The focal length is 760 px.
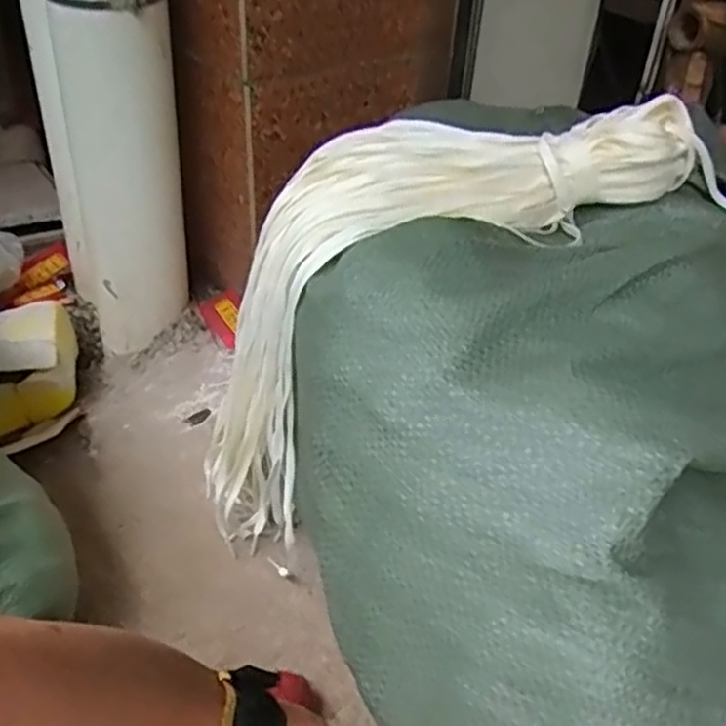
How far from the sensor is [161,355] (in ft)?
2.835

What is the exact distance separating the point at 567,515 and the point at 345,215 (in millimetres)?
253

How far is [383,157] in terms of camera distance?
0.562 metres

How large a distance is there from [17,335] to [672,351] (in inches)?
25.79

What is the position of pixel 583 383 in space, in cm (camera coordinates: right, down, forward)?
(11.0, 1.0, 37.8)

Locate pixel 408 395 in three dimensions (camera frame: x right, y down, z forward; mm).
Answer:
(23, 17, 388)

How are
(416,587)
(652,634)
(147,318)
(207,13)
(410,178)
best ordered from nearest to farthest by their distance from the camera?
(652,634)
(416,587)
(410,178)
(207,13)
(147,318)

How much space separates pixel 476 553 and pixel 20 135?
1.141 meters

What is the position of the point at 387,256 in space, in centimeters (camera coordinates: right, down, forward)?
(1.4, -6.1, 43.2)

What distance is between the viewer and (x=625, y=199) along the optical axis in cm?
56.9

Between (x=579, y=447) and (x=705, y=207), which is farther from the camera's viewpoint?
(x=705, y=207)

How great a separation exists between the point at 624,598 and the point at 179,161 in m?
0.701

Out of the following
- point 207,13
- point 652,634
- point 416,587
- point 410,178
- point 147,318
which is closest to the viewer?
point 652,634

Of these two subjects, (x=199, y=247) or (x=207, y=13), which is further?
(x=199, y=247)

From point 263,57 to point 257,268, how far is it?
269 mm

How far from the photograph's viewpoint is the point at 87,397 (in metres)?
0.851

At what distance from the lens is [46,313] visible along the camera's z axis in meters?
0.836

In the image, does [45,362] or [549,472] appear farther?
[45,362]

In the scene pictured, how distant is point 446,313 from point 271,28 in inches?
17.71

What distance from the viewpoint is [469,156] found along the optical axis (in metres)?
0.551

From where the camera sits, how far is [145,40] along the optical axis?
2.347ft

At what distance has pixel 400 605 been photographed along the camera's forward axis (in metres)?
0.382

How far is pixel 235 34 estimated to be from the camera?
28.09 inches
